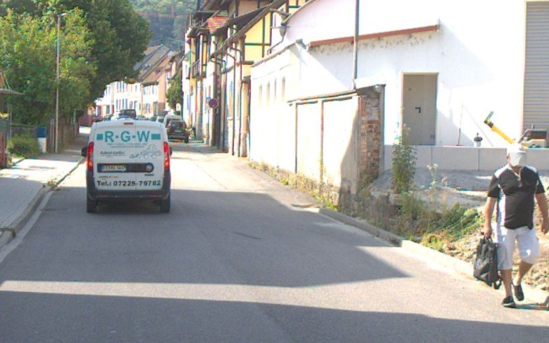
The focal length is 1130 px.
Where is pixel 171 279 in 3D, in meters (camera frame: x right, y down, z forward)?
(-1.23, 1.23, 13.35)

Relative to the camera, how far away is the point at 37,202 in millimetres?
24621

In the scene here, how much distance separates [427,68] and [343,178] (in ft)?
27.2

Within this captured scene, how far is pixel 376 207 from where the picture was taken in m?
21.9

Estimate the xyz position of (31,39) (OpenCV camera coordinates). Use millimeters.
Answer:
(-12077, -6272, 55274)

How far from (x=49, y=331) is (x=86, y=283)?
3179mm

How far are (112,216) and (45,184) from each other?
9437 millimetres

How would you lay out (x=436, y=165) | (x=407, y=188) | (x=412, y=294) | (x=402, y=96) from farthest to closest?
1. (x=402, y=96)
2. (x=436, y=165)
3. (x=407, y=188)
4. (x=412, y=294)

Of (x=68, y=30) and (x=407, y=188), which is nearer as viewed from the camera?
(x=407, y=188)

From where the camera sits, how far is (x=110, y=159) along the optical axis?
22.4 m

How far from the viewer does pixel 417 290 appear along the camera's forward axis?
1321cm

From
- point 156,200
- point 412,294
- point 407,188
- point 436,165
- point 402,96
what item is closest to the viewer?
point 412,294

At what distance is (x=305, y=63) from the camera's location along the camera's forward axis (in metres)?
34.4

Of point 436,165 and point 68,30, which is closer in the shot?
point 436,165

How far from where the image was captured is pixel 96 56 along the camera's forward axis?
2652 inches

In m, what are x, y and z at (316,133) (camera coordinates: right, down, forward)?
(1.08, -0.94, 29.27)

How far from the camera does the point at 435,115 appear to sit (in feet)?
113

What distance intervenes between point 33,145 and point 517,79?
928 inches

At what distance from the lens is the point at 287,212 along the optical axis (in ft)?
82.1

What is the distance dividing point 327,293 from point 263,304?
1346 millimetres

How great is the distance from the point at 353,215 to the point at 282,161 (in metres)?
13.5

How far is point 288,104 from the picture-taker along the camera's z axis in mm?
35139

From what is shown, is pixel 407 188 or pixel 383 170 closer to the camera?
pixel 407 188
